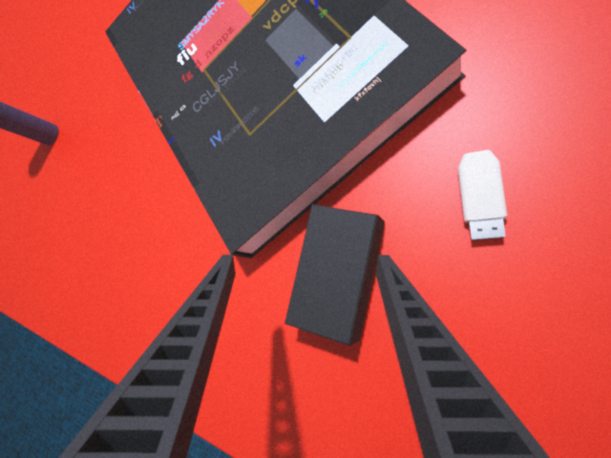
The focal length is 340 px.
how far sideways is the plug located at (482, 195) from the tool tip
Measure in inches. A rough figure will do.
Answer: I'd say 3in right.
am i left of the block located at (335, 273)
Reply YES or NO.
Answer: YES
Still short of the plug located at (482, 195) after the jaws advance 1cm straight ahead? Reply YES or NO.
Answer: YES
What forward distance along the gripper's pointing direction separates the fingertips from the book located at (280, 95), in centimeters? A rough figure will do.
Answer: I'd say 9cm.
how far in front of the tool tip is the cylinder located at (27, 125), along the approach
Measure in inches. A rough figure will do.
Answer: Around 7in forward.
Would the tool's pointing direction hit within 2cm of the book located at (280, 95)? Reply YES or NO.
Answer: NO
